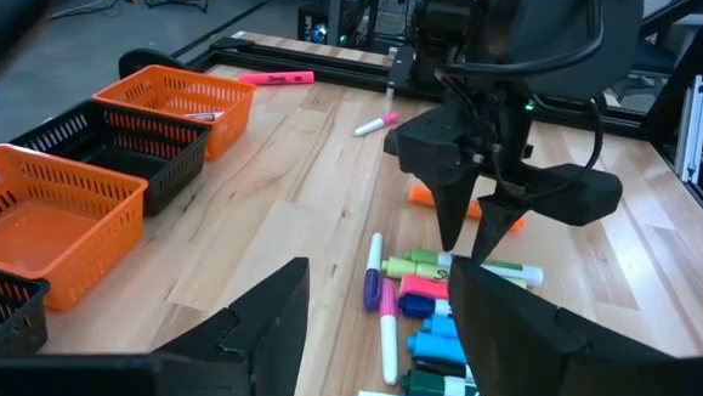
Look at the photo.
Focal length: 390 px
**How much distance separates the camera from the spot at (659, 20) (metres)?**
0.524 m

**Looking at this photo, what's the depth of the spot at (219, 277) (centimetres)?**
32.7 cm

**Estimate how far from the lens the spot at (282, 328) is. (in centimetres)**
7.4 cm

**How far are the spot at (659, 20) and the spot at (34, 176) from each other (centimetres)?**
74.6 cm

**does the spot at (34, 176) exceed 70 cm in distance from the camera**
No

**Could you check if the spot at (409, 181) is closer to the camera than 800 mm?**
Yes

